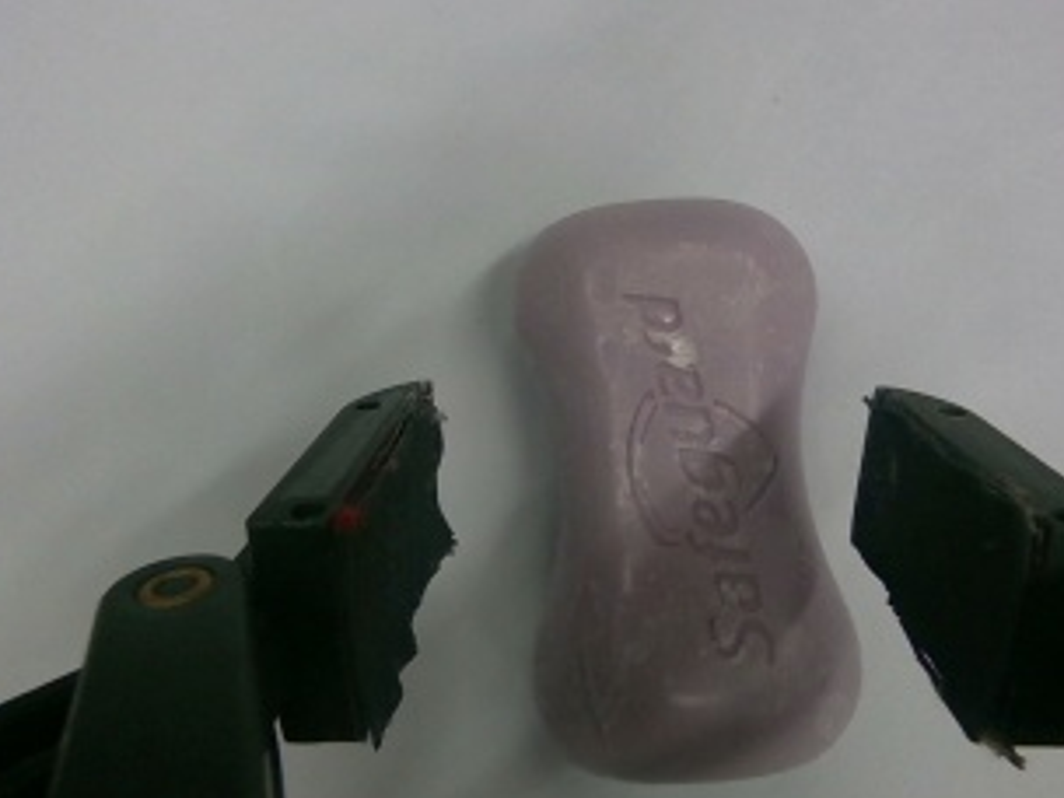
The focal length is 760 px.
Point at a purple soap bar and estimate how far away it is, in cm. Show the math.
Position in the image: (698, 656)
Edges: (674, 200), (703, 777)
Size in the image = sqrt((703 - 674)^2 + (777 - 200)^2) = 578 px
True size: about 9.0 cm
Depth = focal length * true size / size in the image = 760 * 9.0 / 578 = 11.8 cm
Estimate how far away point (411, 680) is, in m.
0.138
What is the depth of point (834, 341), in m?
0.149
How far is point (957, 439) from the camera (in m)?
0.085
